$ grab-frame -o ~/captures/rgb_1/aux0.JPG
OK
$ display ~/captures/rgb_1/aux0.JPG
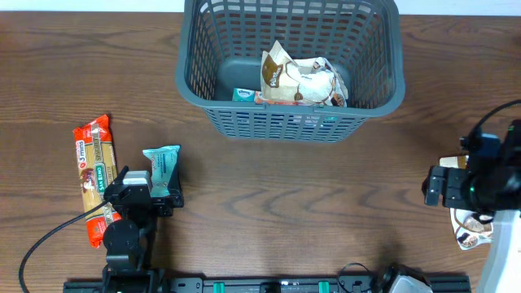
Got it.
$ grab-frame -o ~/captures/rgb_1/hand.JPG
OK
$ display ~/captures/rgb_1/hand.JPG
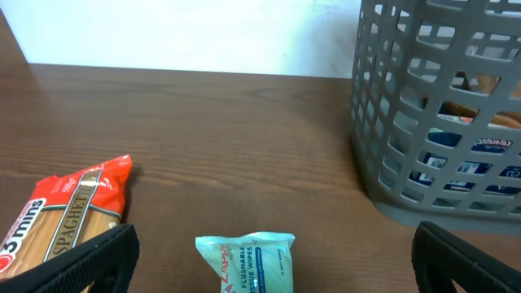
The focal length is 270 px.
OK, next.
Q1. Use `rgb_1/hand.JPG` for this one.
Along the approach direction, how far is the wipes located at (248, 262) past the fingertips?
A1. About 7.0 centimeters

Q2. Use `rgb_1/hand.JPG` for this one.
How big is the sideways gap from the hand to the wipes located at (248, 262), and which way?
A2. Left 1.0 centimeters

